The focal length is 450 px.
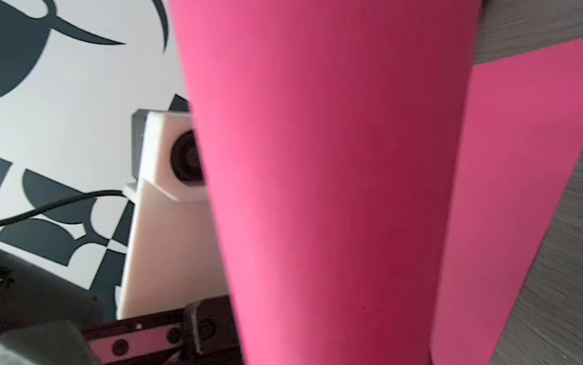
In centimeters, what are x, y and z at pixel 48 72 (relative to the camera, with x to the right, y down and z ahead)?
(-29.3, -12.5, 62.8)

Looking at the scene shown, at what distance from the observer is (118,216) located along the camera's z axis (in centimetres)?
66.8

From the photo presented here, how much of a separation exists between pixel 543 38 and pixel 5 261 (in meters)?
0.41

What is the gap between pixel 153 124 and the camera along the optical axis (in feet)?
0.57

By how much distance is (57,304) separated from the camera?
23.3 centimetres

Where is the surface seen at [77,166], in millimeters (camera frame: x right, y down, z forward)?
(-273, -18, 651)

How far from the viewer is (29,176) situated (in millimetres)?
648

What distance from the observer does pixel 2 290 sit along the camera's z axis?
22.5cm

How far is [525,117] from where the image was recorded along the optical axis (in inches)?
13.95

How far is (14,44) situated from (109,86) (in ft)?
0.35

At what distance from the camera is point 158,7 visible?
2.052 ft

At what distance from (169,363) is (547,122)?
30.5 cm

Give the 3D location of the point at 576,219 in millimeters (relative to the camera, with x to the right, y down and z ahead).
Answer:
(183, 22, 261)

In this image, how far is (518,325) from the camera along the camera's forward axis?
273 millimetres

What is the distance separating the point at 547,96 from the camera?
1.104 feet
